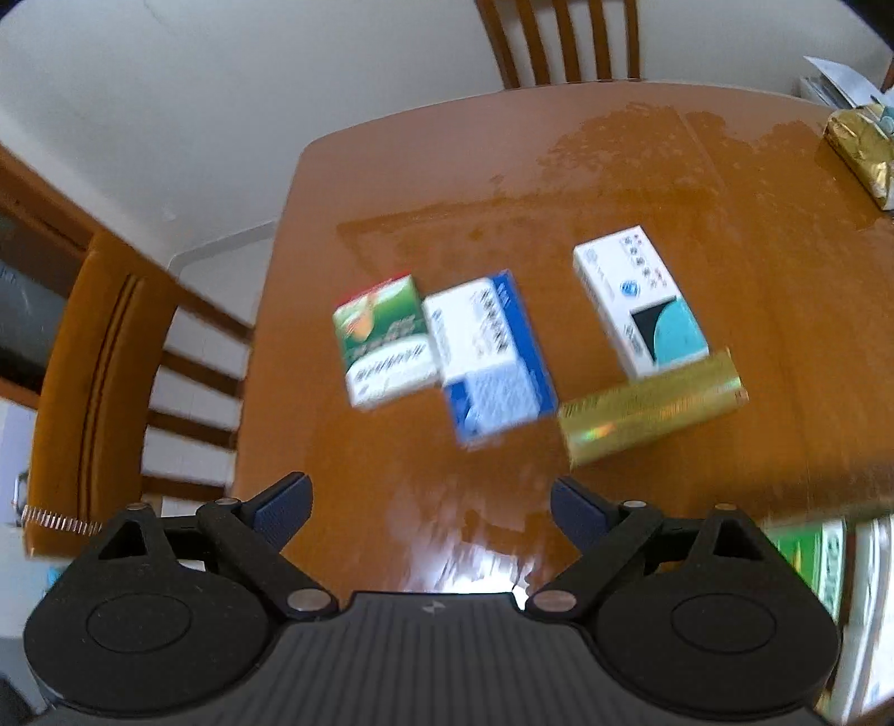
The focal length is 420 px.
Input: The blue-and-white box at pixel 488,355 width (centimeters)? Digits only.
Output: 7
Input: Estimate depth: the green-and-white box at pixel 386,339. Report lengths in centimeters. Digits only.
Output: 29
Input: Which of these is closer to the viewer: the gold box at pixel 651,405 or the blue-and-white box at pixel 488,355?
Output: gold box
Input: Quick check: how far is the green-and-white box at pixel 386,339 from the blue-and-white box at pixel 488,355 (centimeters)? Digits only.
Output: 7
